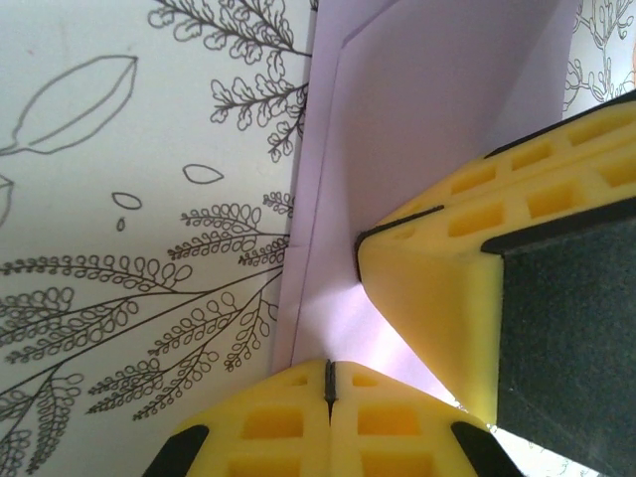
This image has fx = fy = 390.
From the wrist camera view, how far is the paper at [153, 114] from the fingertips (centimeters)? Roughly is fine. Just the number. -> 7
